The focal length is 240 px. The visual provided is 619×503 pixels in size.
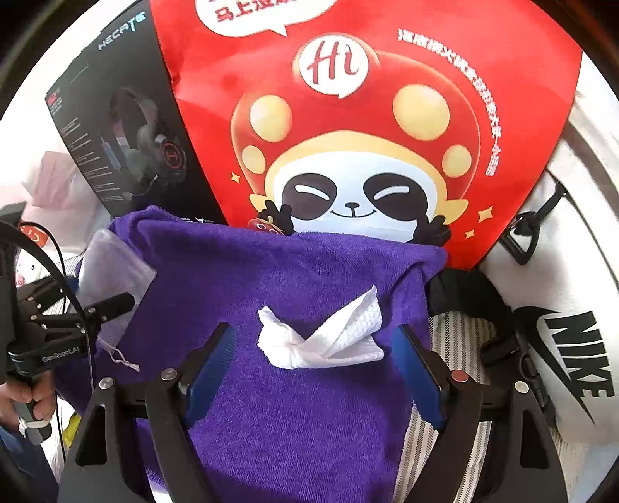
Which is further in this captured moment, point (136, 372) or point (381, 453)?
point (136, 372)

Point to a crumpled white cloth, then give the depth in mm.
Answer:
(321, 341), 144 mm

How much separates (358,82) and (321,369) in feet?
0.564

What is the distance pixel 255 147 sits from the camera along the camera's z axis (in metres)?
0.130

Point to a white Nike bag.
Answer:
(561,329)

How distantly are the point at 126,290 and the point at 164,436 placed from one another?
211 millimetres

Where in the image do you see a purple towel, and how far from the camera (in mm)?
(290, 426), 134 mm

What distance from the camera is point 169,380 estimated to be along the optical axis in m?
0.064

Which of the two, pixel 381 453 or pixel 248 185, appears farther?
pixel 248 185

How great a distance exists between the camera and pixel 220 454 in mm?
120

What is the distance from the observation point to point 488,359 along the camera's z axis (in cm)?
14.1

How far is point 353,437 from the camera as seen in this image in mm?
126

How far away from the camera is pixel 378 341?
155 mm

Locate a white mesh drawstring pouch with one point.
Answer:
(112, 267)

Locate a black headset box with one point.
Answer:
(116, 128)

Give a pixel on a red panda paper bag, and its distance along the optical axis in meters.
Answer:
[368,116], 0.099 meters

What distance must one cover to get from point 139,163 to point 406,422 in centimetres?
28.3

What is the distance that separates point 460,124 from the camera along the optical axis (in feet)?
0.279

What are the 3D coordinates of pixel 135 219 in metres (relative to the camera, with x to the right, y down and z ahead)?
(-0.192, -0.046, 0.200)

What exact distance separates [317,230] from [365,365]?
101 millimetres

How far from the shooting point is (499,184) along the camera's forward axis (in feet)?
0.334

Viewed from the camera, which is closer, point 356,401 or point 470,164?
point 470,164

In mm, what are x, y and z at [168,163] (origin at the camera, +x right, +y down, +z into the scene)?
(-121, -83, 157)
